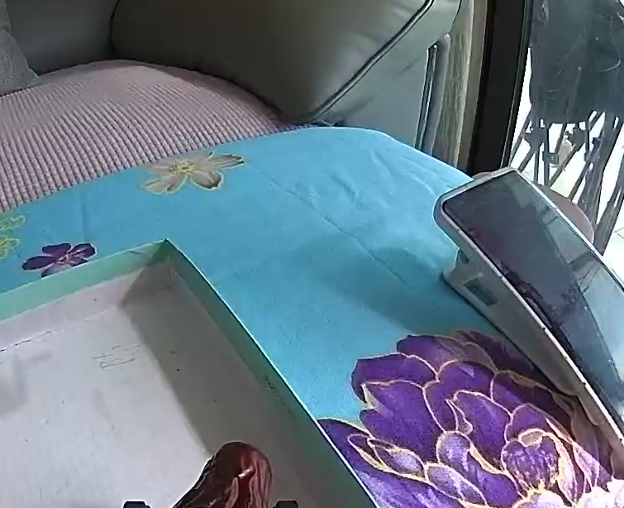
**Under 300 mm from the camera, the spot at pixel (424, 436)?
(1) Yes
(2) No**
1

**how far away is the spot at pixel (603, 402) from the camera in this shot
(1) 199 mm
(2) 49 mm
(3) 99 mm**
1

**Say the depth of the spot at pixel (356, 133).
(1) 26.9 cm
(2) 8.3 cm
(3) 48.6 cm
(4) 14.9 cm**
3

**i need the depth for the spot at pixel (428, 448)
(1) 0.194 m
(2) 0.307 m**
1

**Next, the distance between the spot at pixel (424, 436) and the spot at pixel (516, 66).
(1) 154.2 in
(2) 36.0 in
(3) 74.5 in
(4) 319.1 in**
2

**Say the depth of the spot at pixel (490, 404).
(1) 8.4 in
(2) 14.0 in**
1

